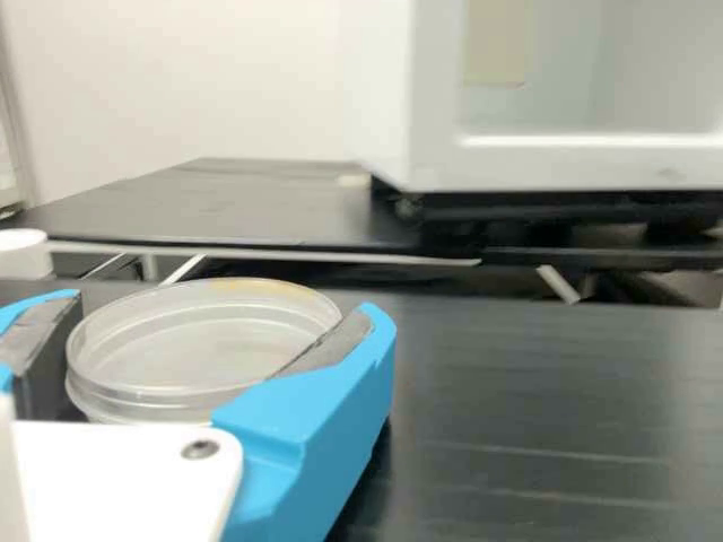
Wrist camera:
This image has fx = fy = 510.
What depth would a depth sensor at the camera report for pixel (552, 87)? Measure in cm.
62.4 cm
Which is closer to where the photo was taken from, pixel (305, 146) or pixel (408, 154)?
pixel (408, 154)
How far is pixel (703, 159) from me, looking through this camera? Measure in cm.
36.8 cm
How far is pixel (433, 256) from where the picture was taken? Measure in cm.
38.0 cm
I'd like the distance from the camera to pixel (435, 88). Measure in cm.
33.9 cm
